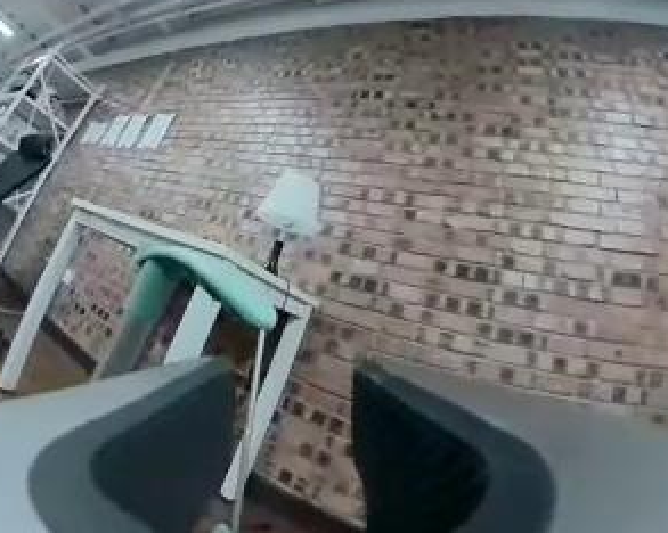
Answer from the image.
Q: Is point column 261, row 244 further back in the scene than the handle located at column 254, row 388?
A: Yes
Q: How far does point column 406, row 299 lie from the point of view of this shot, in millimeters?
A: ~1176 millimeters
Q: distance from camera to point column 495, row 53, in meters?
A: ~1.333 meters
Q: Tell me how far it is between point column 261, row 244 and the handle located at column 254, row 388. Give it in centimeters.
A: ~65.9 centimeters
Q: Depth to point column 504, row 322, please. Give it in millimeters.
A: ~1062 millimeters
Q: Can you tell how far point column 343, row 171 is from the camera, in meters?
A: ~1.399 meters
